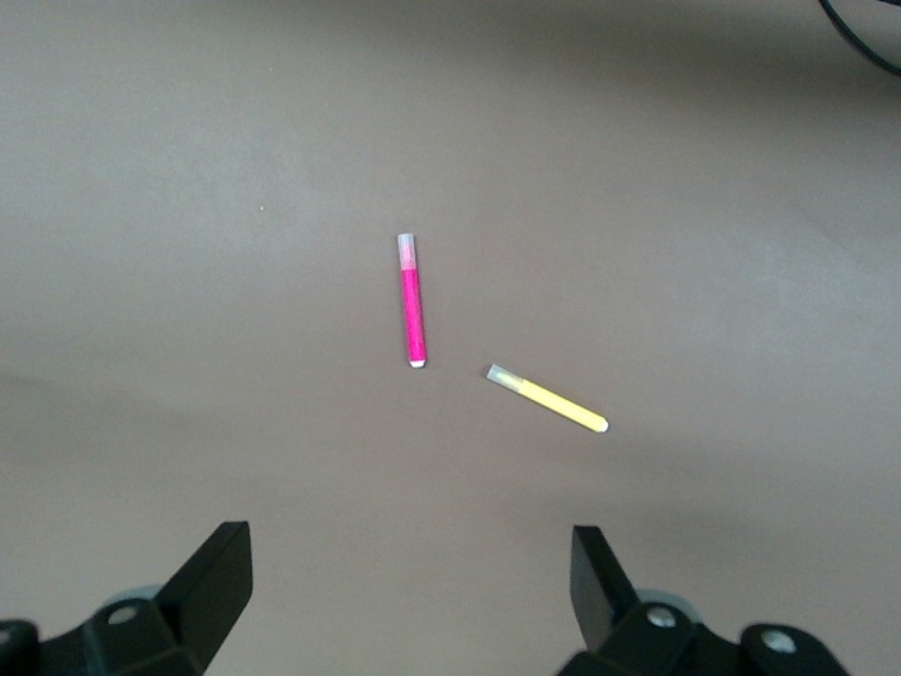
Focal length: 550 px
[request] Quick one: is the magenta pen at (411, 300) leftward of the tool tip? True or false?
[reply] true
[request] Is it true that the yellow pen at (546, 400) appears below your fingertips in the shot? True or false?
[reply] false
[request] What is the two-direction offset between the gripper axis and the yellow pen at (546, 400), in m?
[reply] right by 0.108 metres; down by 0.046 metres
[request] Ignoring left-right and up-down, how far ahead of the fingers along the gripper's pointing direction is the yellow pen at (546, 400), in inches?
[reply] 15.1 inches
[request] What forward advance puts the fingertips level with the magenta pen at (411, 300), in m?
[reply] 0.389 metres
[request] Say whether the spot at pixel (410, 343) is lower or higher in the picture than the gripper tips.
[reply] higher
